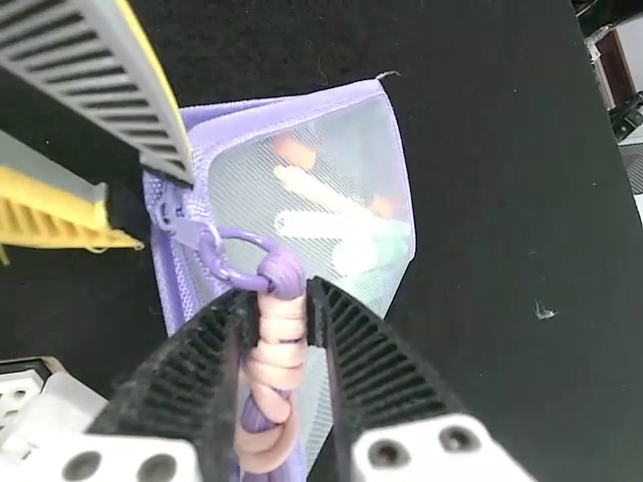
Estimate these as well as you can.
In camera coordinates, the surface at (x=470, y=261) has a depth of 361 mm.
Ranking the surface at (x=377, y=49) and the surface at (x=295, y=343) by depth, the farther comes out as the surface at (x=377, y=49).
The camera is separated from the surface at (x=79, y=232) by 122 mm.
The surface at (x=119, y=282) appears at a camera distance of 235 mm.
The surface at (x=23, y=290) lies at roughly 218 mm from the camera.
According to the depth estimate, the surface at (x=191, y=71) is 267 mm from the camera.
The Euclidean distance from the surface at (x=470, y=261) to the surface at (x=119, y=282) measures 258 mm.
